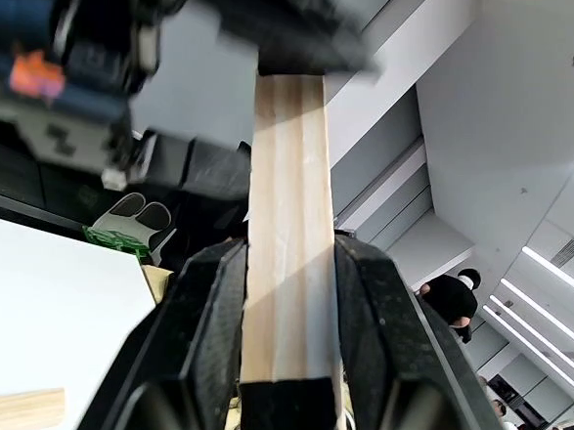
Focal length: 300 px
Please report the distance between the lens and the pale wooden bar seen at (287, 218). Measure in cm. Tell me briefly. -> The distance from the camera to the pale wooden bar seen at (287, 218) is 9.7 cm.
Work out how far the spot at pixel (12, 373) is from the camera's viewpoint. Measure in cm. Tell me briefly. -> The range from the camera to the spot at pixel (12, 373) is 32.8 cm.
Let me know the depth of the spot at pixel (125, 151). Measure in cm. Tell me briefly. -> The z-distance from the camera to the spot at pixel (125, 151) is 10.3 cm.
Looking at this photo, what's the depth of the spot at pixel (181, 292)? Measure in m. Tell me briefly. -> The spot at pixel (181, 292) is at a depth of 0.064 m.
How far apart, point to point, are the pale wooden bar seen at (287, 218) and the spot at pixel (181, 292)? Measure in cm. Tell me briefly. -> Straight-line distance, the pale wooden bar seen at (287, 218) to the spot at pixel (181, 292): 4.3 cm.
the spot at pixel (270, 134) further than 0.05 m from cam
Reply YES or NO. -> YES.
